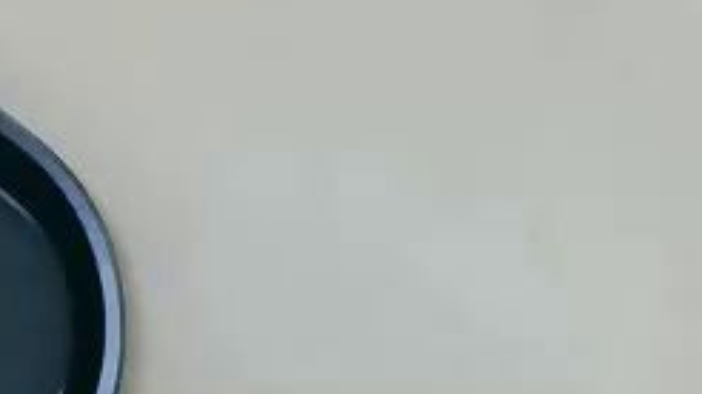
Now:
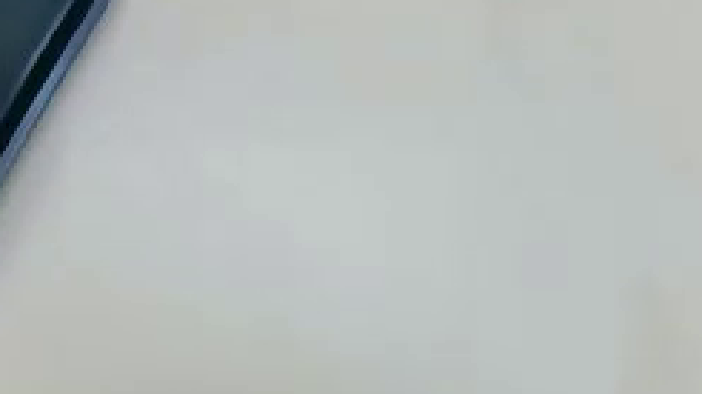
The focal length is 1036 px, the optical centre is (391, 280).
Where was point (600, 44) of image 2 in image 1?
out of view
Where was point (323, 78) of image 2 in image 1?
out of view
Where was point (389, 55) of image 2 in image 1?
out of view
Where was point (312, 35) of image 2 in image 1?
out of view
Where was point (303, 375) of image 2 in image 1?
out of view
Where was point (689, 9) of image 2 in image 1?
out of view
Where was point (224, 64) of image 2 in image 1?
out of view
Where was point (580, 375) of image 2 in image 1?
out of view
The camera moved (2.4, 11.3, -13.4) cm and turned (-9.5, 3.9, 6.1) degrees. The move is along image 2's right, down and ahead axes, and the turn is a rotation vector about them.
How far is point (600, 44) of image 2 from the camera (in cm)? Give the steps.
Same point in image 1: out of view, so can't triangulate
Depth: about 41.1 cm
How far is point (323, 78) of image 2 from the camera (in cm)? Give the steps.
Same point in image 1: out of view, so can't triangulate
Depth: about 38.9 cm
